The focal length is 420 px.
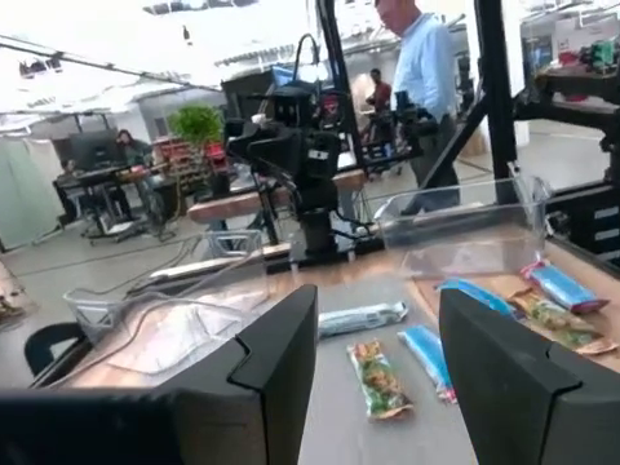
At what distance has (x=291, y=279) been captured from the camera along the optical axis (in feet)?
2.462

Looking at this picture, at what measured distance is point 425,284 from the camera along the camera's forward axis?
60.8cm

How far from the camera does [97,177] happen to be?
5.310 meters

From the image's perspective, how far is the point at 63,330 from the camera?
2.227 ft

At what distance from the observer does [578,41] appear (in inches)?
163.60

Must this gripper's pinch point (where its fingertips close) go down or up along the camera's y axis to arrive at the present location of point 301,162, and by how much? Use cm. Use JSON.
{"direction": "up", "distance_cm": 12.2}

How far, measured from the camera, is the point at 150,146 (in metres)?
5.435

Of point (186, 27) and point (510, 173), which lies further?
point (186, 27)

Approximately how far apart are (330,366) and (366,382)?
0.243 ft

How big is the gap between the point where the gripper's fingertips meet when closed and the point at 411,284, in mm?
530

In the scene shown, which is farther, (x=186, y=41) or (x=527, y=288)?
(x=186, y=41)

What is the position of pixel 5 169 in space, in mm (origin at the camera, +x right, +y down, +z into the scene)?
(-3402, -703, 4985)

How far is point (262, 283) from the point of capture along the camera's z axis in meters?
0.748

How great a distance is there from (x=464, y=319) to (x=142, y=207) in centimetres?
569.0

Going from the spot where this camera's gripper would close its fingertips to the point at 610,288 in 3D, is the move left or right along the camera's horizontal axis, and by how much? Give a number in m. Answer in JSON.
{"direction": "right", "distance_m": 0.348}

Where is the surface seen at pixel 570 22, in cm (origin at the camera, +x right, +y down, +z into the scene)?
(272.6, -220.7, 413.4)

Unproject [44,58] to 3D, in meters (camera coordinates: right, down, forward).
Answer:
(-3.036, -1.996, 5.070)

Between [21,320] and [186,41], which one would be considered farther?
[186,41]

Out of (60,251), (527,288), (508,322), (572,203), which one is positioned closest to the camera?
(508,322)

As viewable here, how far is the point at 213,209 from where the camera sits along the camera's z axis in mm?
1849

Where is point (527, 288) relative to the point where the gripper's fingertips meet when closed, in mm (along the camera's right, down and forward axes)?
(260, 52, 405)

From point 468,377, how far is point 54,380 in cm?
65.9

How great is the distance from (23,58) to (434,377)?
6100mm

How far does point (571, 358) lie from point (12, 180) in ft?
19.825

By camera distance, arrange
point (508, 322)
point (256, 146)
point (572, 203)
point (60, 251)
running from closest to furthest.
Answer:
point (508, 322) < point (256, 146) < point (572, 203) < point (60, 251)

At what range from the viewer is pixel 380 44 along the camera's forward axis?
15.273 feet

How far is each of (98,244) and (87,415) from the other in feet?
18.649
